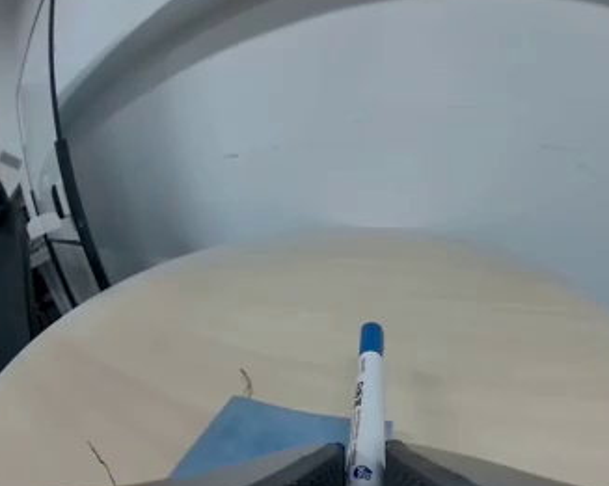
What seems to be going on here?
A gripper picking up or holding a marker.
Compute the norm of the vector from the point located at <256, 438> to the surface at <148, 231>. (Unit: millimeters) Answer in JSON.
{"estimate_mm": 1475}
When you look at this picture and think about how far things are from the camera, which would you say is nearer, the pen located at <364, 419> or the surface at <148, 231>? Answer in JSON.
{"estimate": "pen located at <364, 419>"}
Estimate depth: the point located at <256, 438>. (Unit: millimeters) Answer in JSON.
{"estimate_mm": 187}
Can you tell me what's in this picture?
A gripper's dark jaws are around a white marker with a blue end, above a pale wooden surface with a flat blue item on it and a plain light wall behind.
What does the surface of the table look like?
It has a pale, light wood-like finish with faint grain.
